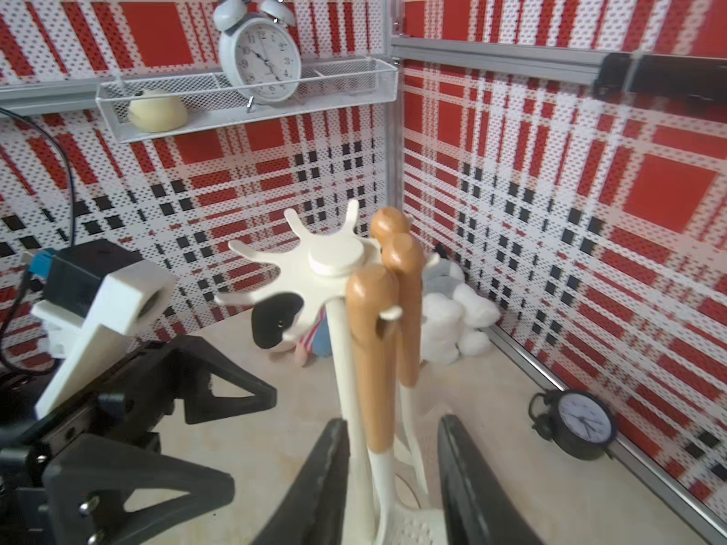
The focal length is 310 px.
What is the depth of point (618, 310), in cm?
45.0
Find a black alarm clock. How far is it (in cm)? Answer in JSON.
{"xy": [579, 424], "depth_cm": 46.0}
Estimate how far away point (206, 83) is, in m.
0.478
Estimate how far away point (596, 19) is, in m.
0.344
